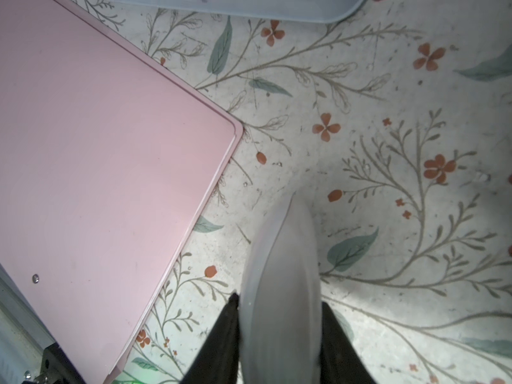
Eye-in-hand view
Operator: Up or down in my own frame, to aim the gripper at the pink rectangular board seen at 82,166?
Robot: It's up.
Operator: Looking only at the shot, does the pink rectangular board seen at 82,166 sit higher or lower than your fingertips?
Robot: In the shot, the pink rectangular board seen at 82,166 appears higher than the fingertips.
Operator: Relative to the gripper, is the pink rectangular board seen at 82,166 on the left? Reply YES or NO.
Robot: YES
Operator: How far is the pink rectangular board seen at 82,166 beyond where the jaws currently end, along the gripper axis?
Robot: It's 11.5 cm.
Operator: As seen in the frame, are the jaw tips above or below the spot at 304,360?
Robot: The jaw tips appear above the spot at 304,360 in the frame.
